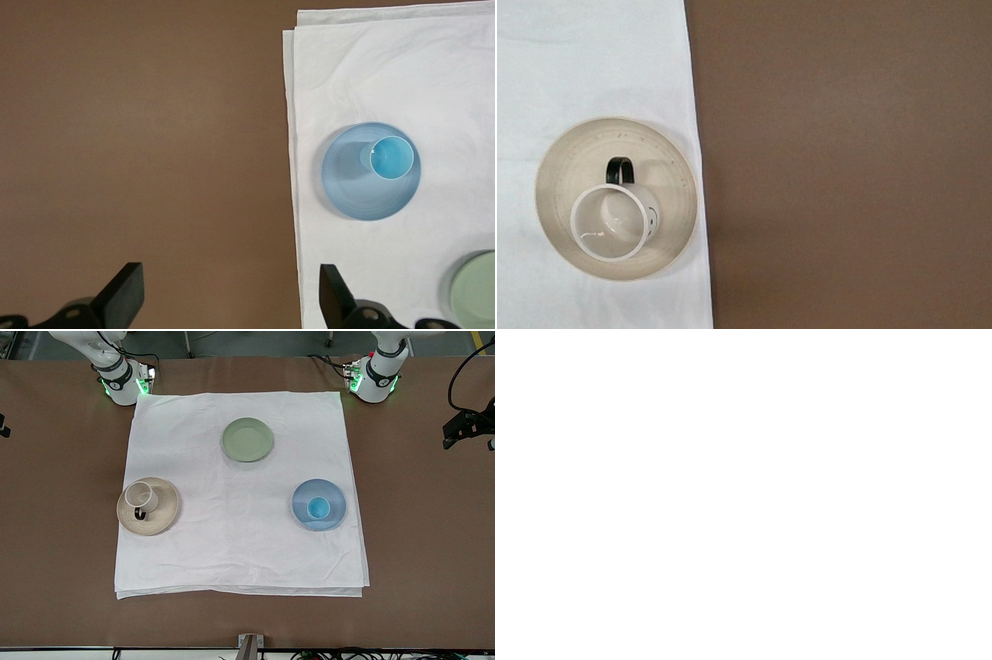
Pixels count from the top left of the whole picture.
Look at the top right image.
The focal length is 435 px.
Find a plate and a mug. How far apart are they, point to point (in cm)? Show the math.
Plate: pixel (565, 174), depth ≈ 59.9 cm
Mug: pixel (616, 221), depth ≈ 61.4 cm
Difference across the image ≈ 9.2 cm
Depth difference = 61.4 - 59.9 = 1.5 cm
Distance = sqrt(difference across the image^2 + depth difference^2) = sqrt(9.2^2 + 1.5^2) = 9.3 cm
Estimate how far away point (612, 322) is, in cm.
64.4
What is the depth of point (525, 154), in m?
0.604
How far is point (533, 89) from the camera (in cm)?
58.9
